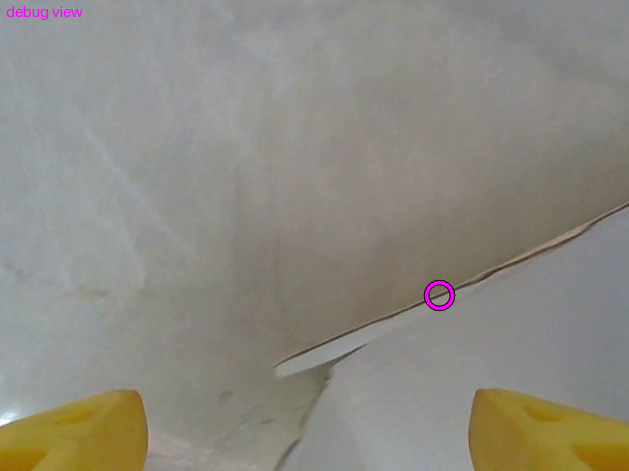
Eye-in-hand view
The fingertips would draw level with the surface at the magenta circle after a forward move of three inches.
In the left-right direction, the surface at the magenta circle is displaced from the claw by two inches to the right.
